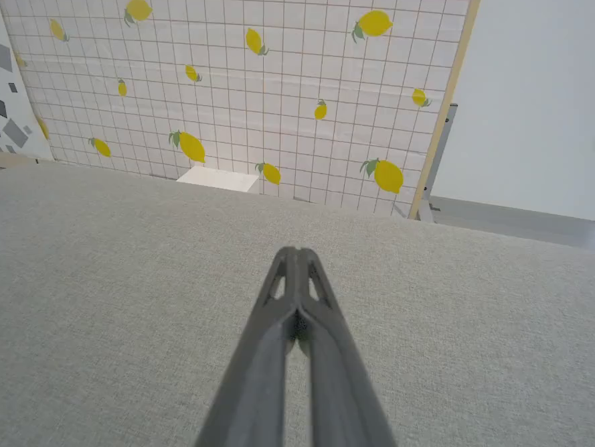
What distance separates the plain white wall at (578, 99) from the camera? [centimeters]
86.1 cm
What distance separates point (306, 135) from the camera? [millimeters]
894 mm
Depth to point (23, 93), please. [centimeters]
102.1 cm
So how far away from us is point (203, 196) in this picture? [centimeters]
45.5 cm
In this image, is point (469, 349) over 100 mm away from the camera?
yes
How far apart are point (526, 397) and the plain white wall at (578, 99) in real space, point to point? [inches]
37.5 in
